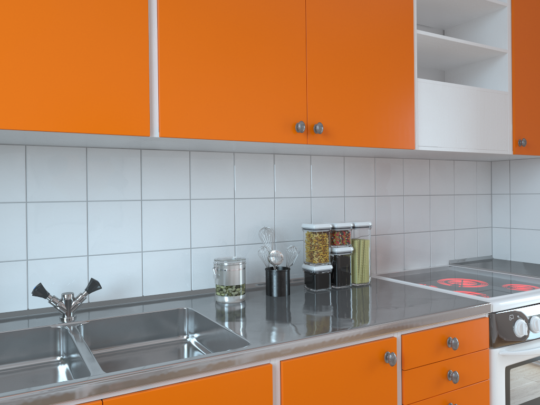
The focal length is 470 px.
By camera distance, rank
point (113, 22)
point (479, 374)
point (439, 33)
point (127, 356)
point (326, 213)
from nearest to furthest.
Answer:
point (113, 22) → point (127, 356) → point (479, 374) → point (326, 213) → point (439, 33)

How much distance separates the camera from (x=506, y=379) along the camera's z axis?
1634 mm

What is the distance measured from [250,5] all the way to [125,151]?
0.66 m

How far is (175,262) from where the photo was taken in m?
1.75

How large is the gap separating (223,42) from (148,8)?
242mm

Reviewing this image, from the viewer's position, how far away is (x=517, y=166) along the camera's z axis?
8.23 feet

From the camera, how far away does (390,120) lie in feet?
5.87

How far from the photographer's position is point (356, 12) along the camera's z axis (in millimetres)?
1707

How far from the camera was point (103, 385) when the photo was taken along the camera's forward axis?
3.20 feet

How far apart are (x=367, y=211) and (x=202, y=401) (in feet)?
4.46

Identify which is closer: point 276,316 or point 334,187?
point 276,316

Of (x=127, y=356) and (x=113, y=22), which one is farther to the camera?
(x=127, y=356)

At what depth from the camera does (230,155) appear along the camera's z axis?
6.10ft

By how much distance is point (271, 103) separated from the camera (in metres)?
1.53

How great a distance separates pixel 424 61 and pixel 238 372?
1.81m

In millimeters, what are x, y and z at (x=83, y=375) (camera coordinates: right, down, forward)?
(-407, 422, 1105)

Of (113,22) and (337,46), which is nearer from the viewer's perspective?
(113,22)

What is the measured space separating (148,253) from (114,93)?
2.10 ft

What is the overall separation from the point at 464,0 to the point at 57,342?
212 cm

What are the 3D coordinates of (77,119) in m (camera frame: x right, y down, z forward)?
(-0.48, -0.21, 1.24)

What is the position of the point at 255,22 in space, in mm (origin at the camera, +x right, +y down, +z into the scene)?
(-2, -561, 1505)

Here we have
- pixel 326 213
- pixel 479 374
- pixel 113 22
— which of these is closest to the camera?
pixel 113 22

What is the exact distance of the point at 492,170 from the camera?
8.65 feet
